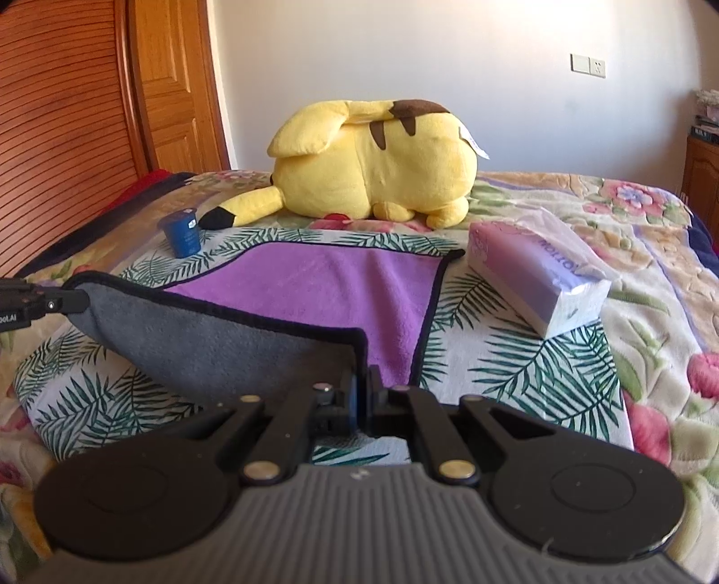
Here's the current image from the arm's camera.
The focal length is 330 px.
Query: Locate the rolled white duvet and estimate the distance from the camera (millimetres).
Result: not in the image
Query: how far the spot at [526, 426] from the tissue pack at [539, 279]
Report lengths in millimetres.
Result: 231 millimeters
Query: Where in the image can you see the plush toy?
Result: [373, 166]
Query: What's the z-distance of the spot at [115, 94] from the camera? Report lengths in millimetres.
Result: 612 millimeters
